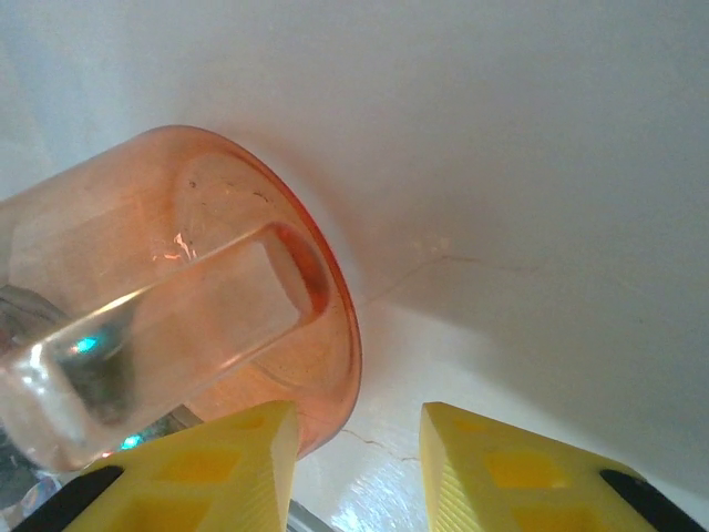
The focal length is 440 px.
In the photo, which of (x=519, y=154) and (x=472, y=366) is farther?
(x=472, y=366)

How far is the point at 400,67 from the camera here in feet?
0.266

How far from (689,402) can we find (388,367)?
0.066m

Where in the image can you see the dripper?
[188,299]

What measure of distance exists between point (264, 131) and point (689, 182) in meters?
0.090

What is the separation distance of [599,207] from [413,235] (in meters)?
0.037

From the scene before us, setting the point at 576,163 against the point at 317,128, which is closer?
the point at 576,163

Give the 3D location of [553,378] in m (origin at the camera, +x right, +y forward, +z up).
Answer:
(0.041, 0.088, -0.023)

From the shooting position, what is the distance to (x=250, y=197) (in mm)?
123

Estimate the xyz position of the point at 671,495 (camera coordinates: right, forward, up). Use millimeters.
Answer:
(61, 83, -44)

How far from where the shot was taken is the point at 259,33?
0.099 metres

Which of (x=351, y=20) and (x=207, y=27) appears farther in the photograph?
(x=207, y=27)

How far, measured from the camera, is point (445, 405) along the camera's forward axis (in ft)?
0.284

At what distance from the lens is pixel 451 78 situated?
7.6 centimetres

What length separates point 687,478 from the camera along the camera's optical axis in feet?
0.260

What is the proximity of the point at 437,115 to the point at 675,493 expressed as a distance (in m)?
0.084

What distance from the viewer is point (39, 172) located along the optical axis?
238 millimetres

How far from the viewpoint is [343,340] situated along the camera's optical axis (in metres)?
0.125
